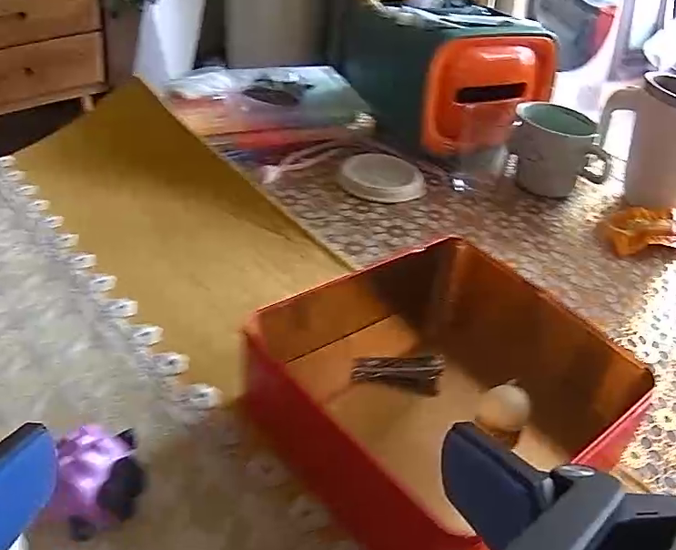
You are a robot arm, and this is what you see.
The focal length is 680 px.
Camera-to-small cream ball at 505,408 range? Round it.
=> 39 centimeters
Camera-to-mug at 551,148 range? Round it.
=> 64 centimeters
Camera-to-yellow mat at 165,208 range? Round it.
=> 59 centimeters
Camera-to-metal nail clipper at 397,371 range? Round it.
=> 43 centimeters
